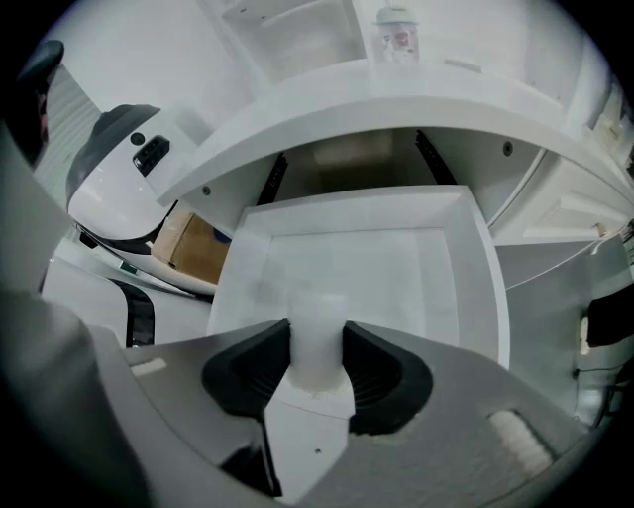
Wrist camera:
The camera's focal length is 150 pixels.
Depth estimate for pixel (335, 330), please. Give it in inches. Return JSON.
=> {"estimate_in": 3.6}
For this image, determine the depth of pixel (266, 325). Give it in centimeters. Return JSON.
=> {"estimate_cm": 8.7}
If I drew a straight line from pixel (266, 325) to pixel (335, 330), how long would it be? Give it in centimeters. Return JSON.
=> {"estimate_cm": 4.4}
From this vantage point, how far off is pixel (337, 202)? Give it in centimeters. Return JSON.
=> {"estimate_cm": 19.0}
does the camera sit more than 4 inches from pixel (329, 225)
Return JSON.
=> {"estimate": true}
